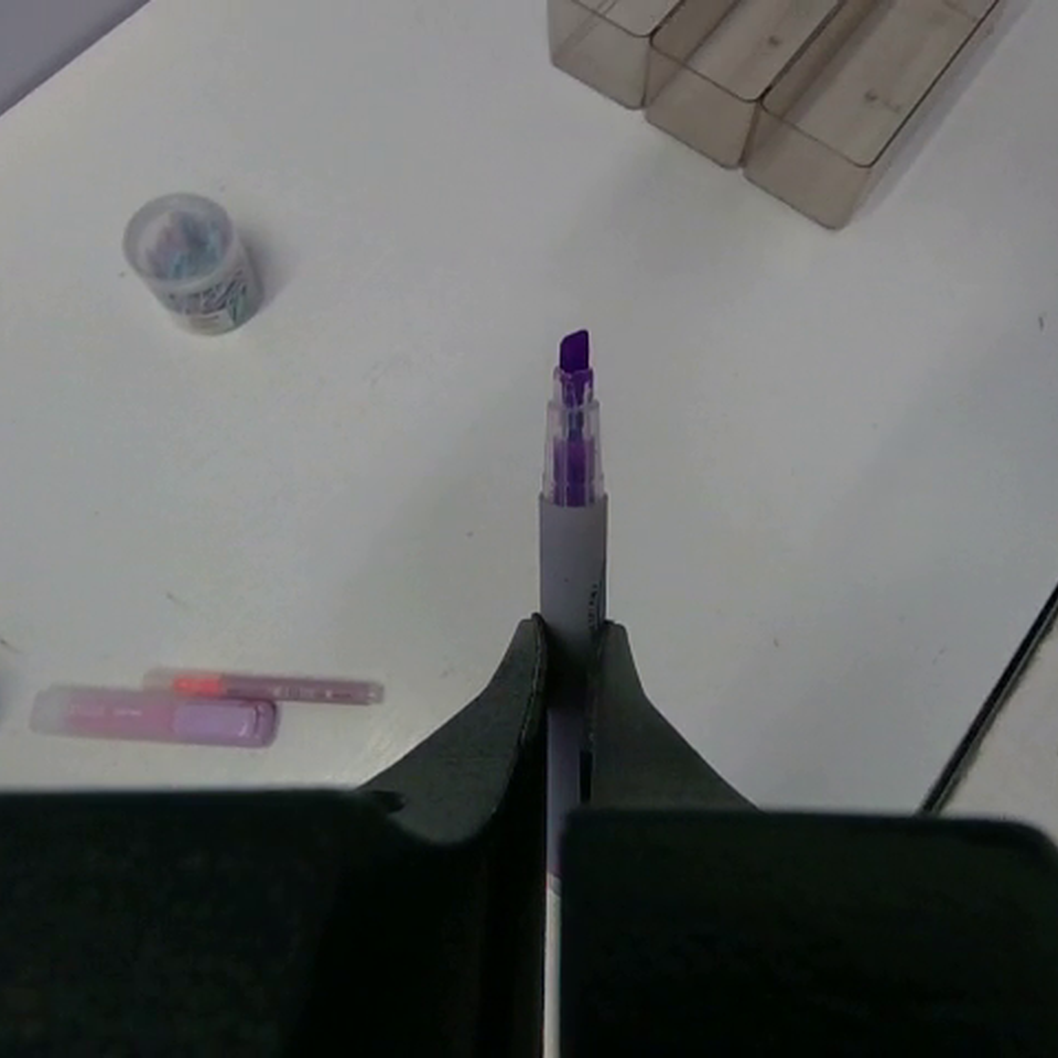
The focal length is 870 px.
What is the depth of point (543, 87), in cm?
57.6
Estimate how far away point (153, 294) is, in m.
0.478
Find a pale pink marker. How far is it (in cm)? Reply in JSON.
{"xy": [69, 710], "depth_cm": 43.2}
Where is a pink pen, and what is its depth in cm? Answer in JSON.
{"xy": [197, 684], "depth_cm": 44.7}
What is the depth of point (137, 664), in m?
0.450
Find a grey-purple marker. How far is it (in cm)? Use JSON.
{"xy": [574, 483], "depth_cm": 12.8}
